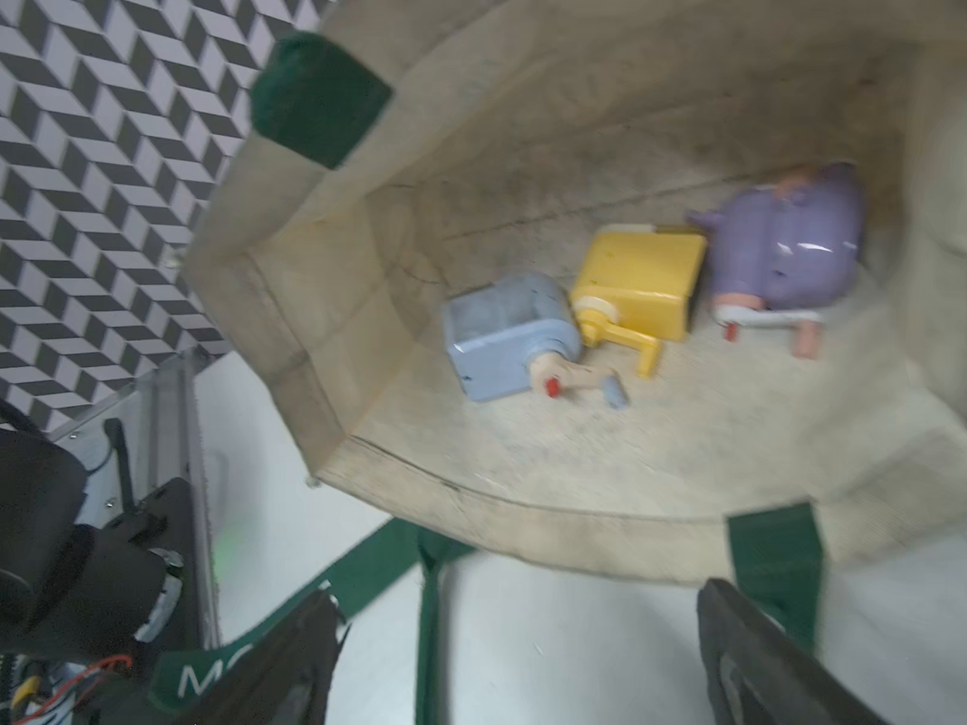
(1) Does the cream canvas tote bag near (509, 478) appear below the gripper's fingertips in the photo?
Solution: no
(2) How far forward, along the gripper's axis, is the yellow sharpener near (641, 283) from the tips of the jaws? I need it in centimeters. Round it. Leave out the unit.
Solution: 18
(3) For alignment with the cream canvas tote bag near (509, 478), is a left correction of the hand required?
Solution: no
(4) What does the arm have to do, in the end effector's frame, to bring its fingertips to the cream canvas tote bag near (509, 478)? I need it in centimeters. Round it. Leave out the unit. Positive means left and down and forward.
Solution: [-2, 7, 13]
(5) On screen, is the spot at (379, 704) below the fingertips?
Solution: yes
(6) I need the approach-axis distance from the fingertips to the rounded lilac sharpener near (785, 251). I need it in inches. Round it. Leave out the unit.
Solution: 6
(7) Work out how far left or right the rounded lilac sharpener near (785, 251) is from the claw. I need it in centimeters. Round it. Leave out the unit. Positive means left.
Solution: -16
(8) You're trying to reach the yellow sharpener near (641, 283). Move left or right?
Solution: right
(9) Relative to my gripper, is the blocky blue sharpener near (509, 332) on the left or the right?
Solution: right
